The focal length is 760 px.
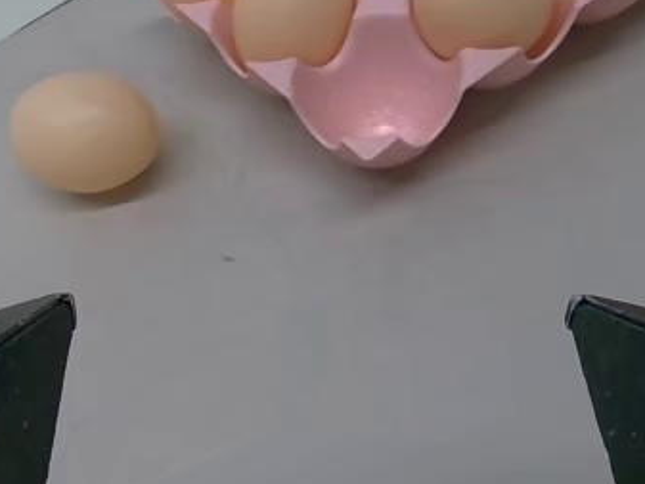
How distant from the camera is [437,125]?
0.227m

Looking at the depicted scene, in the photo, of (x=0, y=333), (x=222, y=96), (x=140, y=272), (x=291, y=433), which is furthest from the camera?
(x=222, y=96)

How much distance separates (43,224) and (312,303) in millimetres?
94

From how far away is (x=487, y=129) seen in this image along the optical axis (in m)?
0.242

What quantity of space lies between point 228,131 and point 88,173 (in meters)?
0.049

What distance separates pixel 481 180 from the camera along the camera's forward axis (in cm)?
22.8

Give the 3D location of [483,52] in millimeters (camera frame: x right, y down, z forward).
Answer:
(46, -54, 224)

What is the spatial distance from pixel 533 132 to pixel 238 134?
9.3 cm

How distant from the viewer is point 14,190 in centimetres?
24.6

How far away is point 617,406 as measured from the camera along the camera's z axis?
9.5 cm

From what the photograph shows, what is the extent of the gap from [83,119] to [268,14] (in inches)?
2.55

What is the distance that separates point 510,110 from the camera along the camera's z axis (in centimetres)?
24.7

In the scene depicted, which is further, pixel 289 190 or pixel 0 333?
pixel 289 190

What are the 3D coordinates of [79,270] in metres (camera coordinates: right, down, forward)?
(-0.073, 0.009, 0.221)

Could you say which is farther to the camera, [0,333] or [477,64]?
[477,64]

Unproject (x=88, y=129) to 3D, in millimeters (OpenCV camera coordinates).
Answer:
(-72, -35, 229)

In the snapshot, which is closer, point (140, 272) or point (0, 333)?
point (0, 333)

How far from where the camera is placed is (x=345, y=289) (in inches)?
8.10

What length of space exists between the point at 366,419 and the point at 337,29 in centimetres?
11.9

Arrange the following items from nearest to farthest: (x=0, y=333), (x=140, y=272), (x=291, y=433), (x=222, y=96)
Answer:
(x=0, y=333)
(x=291, y=433)
(x=140, y=272)
(x=222, y=96)

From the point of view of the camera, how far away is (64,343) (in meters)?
0.092

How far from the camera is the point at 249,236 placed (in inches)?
8.75

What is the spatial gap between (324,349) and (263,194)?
6.1 cm
